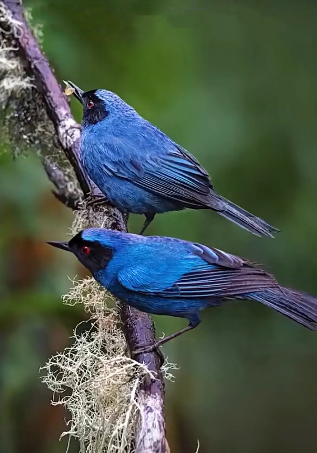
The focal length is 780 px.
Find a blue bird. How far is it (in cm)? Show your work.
Position in the image: (146, 164)
Edge pixels: (67, 83), (271, 237)
Size in the image = sqrt((271 - 67)**2 + (237 - 83)**2) = 256 px
Real size ~ 12.8 cm
Distance from the camera = focal length * real size / size in the image = 780 * 12.8 / 256 = 39.0 cm
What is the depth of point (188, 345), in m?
0.48
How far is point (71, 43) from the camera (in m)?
0.49
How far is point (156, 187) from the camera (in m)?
0.38
